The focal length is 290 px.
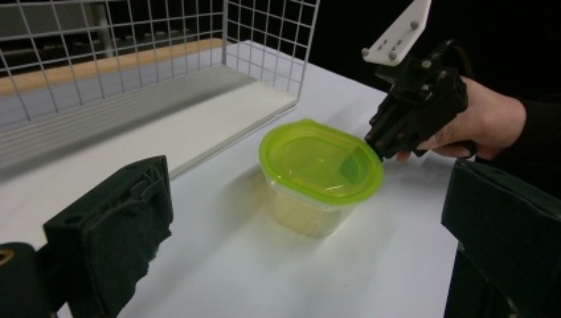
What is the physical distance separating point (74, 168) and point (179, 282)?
0.464ft

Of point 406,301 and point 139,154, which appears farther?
point 139,154

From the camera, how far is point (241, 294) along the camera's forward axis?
0.20 m

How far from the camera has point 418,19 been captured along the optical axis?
23.6 cm

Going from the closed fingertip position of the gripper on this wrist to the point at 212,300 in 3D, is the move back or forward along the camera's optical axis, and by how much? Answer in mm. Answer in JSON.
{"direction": "forward", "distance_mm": 81}

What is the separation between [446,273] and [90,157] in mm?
330

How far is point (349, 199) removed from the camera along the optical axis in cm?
22.0

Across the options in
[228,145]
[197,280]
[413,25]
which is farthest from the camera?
[228,145]

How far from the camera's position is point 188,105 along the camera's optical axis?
0.36 m

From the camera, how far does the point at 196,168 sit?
0.960ft

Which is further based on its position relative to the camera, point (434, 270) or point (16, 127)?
point (16, 127)

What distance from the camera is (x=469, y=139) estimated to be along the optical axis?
29.2cm

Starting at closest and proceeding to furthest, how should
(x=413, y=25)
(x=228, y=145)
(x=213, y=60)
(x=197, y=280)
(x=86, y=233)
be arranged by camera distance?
1. (x=86, y=233)
2. (x=197, y=280)
3. (x=413, y=25)
4. (x=228, y=145)
5. (x=213, y=60)

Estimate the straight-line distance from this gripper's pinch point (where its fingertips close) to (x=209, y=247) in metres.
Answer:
0.14

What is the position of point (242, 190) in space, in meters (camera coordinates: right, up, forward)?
(-0.035, -0.031, 0.279)

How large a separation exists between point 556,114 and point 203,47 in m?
0.56

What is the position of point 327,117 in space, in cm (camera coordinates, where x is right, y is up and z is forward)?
(7.1, 6.1, 42.2)

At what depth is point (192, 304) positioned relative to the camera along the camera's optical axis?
19.0 centimetres

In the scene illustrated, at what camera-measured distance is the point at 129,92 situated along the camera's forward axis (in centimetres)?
36.1

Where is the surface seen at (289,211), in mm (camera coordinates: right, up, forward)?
(9, -46, 251)

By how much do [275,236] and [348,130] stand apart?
8.45 inches

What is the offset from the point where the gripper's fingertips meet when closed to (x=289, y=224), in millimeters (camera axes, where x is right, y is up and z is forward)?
(-2, -52, 141)

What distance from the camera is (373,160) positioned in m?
0.25

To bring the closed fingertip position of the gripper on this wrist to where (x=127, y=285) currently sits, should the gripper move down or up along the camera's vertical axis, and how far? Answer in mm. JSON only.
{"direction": "down", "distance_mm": 24}

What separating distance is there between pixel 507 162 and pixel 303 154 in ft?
0.73

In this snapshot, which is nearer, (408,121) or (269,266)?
(269,266)

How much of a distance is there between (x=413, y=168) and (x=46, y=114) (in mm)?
419
